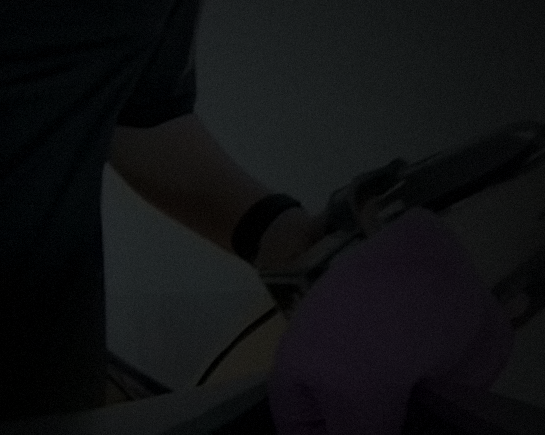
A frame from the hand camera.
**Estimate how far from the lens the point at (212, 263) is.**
About 0.789 metres

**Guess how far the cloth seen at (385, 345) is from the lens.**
About 0.077 metres

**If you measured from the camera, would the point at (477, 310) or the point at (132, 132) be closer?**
The point at (477, 310)

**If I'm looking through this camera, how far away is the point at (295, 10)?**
About 0.573 metres

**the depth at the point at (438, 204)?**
About 0.137 metres

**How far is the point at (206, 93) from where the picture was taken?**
About 0.693 metres

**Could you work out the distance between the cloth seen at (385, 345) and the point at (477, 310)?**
About 0.039 metres

